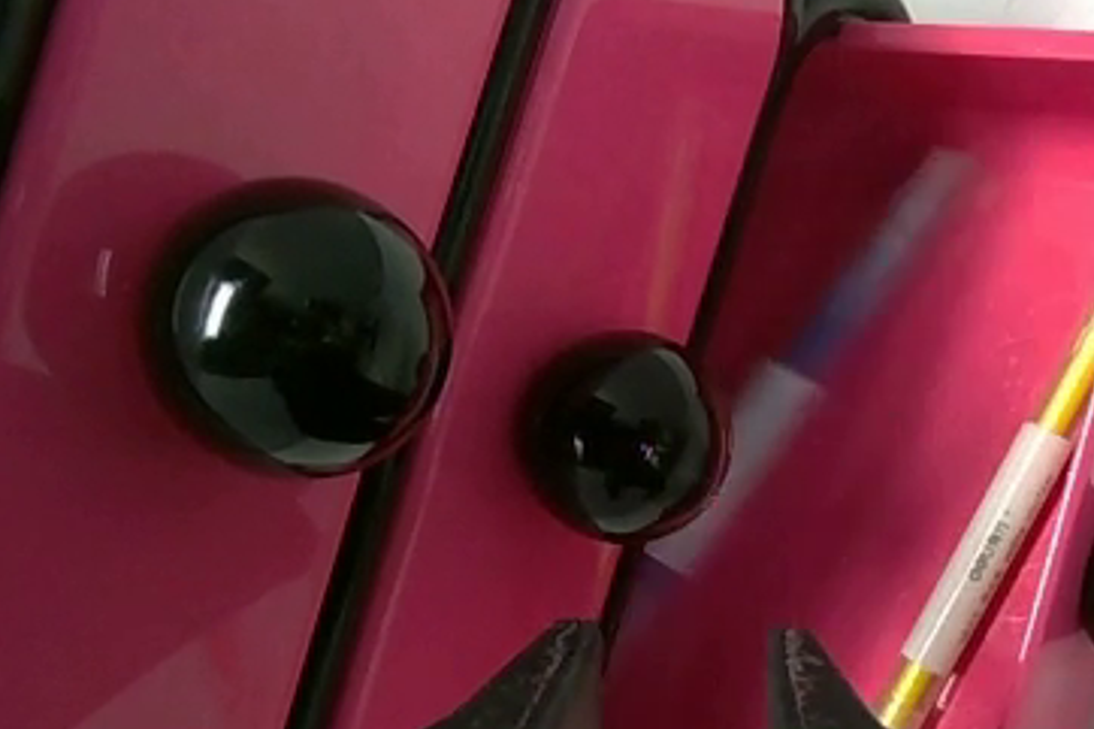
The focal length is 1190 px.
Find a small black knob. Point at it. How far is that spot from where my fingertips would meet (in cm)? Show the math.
Where the fingertips would meet: pixel (677, 654), depth: about 14.9 cm
Small black knob: pixel (297, 297), depth: about 11.6 cm
Ahead = object depth - fingertip depth = 11.6 - 14.9 = -3.3 cm
Right of the fingertips: about -3.6 cm
Down from the fingertips: about -3.9 cm
Distance = sqrt(ahead^2 + right^2 + down^2) = sqrt((-3.3)^2 + (-3.6)^2 + (-3.9)^2) = 6.2 cm
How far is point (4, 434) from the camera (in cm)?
11.1
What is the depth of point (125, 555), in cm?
12.4
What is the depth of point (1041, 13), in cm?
24.8
